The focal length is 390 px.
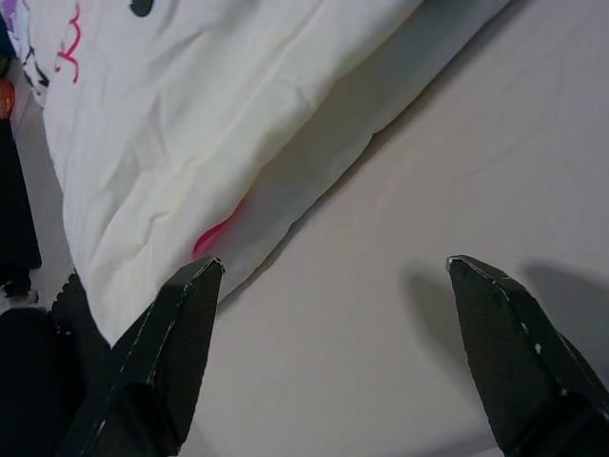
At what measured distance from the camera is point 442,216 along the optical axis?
157 mm

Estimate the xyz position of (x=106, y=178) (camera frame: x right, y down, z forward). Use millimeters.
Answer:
(-112, -28, 217)

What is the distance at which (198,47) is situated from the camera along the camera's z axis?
0.176 meters

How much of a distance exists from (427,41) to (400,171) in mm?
50

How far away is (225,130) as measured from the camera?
163 mm

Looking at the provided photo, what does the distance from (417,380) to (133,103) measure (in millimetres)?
189

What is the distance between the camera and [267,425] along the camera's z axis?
0.692 feet

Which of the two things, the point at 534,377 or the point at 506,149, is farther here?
the point at 506,149

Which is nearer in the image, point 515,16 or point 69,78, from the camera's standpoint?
point 515,16

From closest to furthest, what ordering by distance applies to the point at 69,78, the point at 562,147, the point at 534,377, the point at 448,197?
1. the point at 534,377
2. the point at 562,147
3. the point at 448,197
4. the point at 69,78

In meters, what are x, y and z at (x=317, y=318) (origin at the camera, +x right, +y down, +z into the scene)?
(0.005, 0.044, 0.191)

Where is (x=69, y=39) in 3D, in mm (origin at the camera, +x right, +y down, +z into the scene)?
(-155, -123, 255)

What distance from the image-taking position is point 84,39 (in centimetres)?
23.9

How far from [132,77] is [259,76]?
8.5 cm

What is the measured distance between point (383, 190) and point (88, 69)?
0.192m

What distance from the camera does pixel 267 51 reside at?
152mm

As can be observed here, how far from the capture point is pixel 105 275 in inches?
9.03

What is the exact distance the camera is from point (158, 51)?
0.614 ft

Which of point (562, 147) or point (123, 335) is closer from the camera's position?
point (123, 335)

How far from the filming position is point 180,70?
18.3 cm

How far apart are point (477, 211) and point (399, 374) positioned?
3.02 inches

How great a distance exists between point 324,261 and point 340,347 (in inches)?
1.61

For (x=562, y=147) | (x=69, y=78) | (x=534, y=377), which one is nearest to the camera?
(x=534, y=377)
